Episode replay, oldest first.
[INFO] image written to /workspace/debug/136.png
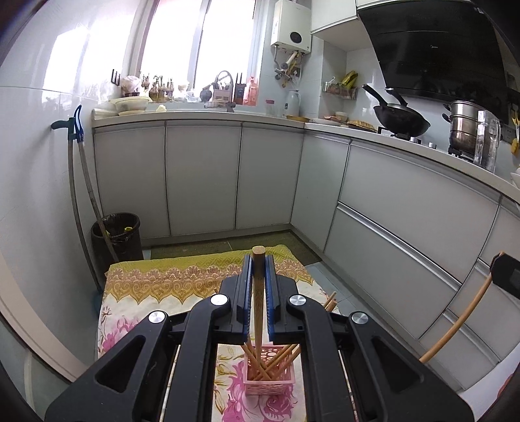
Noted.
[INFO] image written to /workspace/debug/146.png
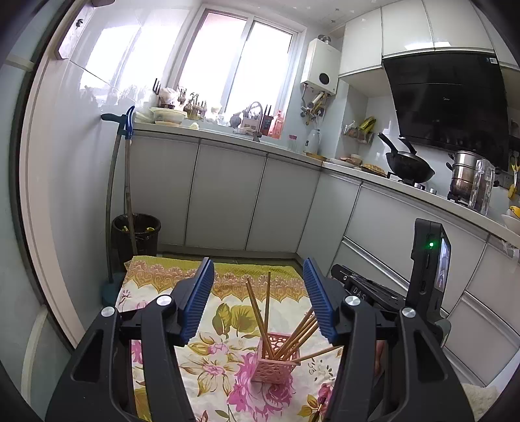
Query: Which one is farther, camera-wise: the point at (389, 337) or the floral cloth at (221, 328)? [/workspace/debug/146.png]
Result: It's the floral cloth at (221, 328).
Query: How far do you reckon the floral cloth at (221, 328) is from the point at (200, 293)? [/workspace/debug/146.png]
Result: roughly 42.1 centimetres
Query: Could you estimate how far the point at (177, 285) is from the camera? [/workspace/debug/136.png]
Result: Somewhere near 47.6 centimetres.
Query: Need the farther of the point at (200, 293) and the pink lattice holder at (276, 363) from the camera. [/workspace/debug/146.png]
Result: The pink lattice holder at (276, 363), by depth.
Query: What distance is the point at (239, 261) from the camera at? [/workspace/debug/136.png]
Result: It's roughly 60.7 centimetres from the lens.
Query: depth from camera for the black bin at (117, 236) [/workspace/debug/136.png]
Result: Roughly 66.4 centimetres.
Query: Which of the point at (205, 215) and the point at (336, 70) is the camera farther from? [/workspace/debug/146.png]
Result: The point at (336, 70), it's more distant.
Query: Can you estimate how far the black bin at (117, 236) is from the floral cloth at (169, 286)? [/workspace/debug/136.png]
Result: Estimated: 40.7 centimetres.
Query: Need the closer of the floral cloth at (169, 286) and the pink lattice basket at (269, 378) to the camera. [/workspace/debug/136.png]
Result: The pink lattice basket sits closer.
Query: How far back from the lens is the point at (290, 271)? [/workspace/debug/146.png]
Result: It's about 75.2 centimetres away.
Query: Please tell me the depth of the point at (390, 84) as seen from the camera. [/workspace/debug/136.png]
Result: It's 89.9 centimetres away.
